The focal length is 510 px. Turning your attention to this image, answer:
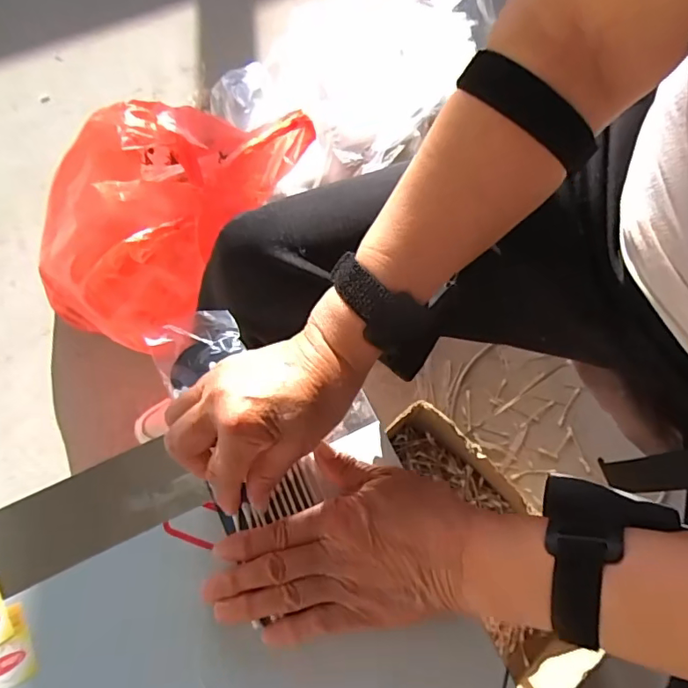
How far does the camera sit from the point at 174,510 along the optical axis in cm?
34.2

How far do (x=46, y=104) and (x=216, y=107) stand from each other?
45.3 centimetres

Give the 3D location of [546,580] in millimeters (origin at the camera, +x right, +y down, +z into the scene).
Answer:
(102, 119, 257)

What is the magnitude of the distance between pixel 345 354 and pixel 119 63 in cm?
109.8

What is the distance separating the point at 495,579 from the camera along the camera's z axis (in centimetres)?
27.1

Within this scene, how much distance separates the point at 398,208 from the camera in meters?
0.281

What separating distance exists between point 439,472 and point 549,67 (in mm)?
579

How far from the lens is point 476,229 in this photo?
285 millimetres

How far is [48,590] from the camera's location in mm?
323

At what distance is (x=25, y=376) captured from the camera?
823 millimetres

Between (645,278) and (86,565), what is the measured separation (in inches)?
15.32

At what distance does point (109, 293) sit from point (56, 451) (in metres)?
0.314

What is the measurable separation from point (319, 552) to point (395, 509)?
0.054 m

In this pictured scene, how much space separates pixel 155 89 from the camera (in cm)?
110.4

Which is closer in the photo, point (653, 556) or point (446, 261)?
point (653, 556)

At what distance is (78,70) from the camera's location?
106.7cm

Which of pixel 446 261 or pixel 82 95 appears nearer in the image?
pixel 446 261

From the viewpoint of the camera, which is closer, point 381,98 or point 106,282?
point 106,282

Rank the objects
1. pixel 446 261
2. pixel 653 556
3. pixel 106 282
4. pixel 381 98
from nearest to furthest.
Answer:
1. pixel 653 556
2. pixel 446 261
3. pixel 106 282
4. pixel 381 98

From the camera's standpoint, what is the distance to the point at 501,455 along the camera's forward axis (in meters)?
0.801

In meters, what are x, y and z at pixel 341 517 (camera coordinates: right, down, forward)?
(-0.001, 0.106, 0.311)

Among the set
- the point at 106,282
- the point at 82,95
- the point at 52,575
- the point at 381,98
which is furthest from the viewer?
the point at 82,95

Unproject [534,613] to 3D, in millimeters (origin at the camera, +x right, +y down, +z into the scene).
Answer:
(97, 138, 261)
